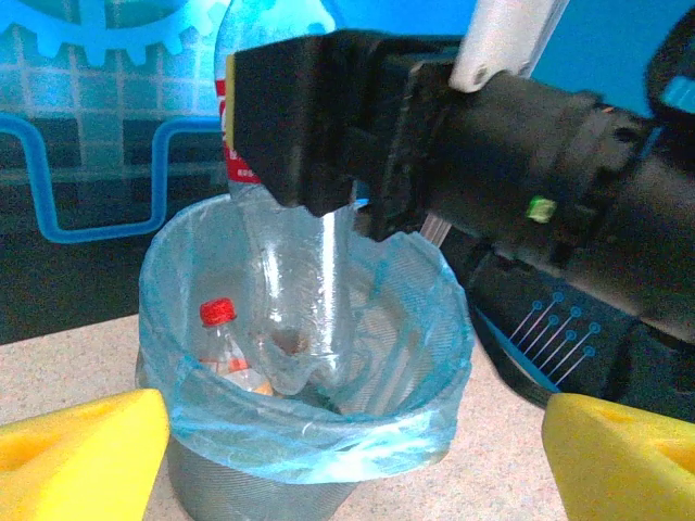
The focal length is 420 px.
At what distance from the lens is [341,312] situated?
227 millimetres

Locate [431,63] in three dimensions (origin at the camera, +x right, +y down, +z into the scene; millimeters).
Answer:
(23, -55, 117)

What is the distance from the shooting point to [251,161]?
0.520ft

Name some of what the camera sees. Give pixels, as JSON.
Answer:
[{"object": "smaller bottle", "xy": [227, 345]}]

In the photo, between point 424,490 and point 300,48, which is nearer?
point 300,48

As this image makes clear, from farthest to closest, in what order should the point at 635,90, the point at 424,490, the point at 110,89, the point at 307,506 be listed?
the point at 635,90 > the point at 424,490 > the point at 110,89 > the point at 307,506

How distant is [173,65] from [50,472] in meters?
0.451

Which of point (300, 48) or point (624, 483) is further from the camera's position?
point (300, 48)

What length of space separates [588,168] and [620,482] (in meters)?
0.082

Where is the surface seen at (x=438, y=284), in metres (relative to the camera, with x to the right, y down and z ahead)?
(0.085, 0.023, 0.397)

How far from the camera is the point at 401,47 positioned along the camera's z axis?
126mm

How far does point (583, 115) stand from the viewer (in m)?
0.122

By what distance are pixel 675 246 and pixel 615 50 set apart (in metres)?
0.637

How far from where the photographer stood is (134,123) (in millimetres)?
440

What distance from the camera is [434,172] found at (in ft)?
0.470

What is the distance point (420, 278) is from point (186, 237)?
0.221 metres

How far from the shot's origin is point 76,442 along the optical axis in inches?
2.64

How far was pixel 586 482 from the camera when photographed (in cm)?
7.7
